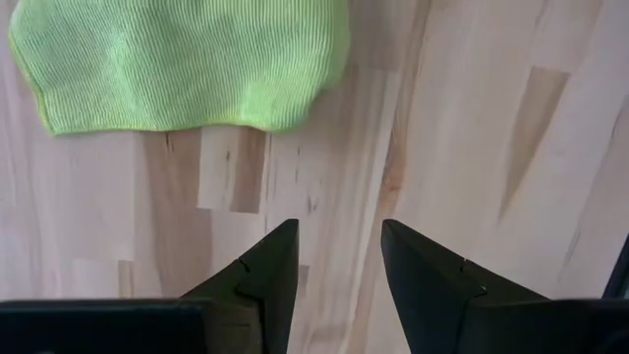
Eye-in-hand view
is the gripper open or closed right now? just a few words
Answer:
it's open
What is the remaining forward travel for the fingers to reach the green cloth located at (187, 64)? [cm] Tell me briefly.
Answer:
12.1 cm forward.
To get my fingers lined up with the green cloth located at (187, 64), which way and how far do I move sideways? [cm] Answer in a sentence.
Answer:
My estimate is 9.4 cm to the left.
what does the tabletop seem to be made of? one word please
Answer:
wood
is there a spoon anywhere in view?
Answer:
no, there's no spoon in view.
